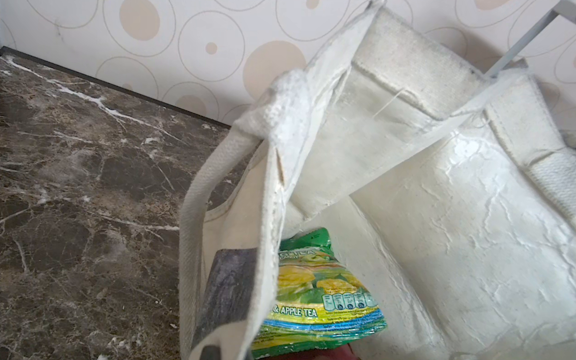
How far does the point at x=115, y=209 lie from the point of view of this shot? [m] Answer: 0.324 meters
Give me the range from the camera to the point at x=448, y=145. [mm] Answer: 260 millimeters
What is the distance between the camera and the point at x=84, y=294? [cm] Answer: 25.6 centimeters
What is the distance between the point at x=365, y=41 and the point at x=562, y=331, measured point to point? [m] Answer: 0.236 meters
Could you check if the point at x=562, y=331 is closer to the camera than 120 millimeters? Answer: no
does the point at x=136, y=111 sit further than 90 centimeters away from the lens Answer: no
